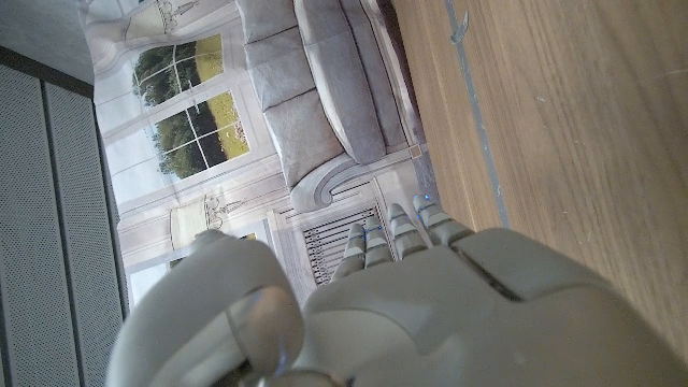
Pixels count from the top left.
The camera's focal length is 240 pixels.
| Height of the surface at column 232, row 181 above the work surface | 49.4 centimetres |
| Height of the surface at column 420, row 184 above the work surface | 3.6 centimetres |
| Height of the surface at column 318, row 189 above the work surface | 27.4 centimetres |
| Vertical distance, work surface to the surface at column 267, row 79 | 33.9 centimetres |
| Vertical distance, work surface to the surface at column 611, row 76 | 0.0 centimetres |
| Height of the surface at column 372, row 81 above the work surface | 9.2 centimetres |
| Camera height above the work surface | 14.1 centimetres |
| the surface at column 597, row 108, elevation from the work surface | 0.0 centimetres |
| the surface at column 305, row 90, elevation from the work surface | 25.3 centimetres |
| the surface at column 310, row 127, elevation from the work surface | 26.2 centimetres |
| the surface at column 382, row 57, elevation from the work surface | 5.5 centimetres |
